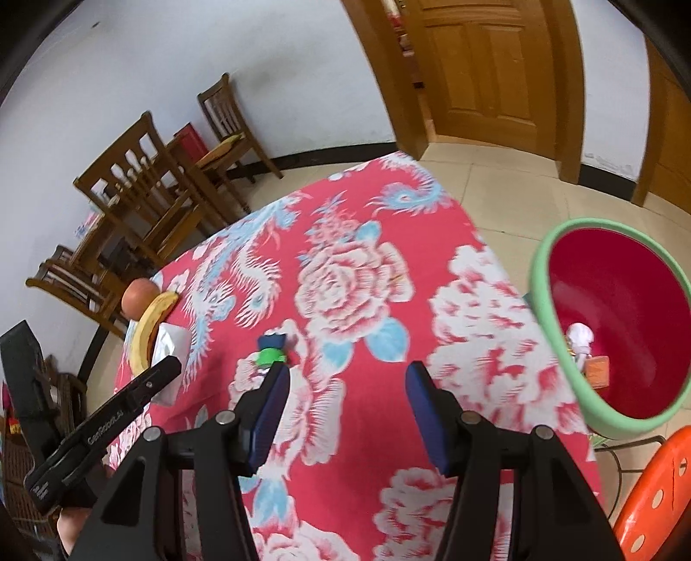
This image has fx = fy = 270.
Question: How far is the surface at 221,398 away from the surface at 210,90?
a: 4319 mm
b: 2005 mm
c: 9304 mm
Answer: b

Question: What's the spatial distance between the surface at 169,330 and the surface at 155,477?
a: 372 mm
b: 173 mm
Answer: b

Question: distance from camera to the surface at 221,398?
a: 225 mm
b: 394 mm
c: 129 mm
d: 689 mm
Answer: a

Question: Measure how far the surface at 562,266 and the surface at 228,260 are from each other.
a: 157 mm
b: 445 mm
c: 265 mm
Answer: b

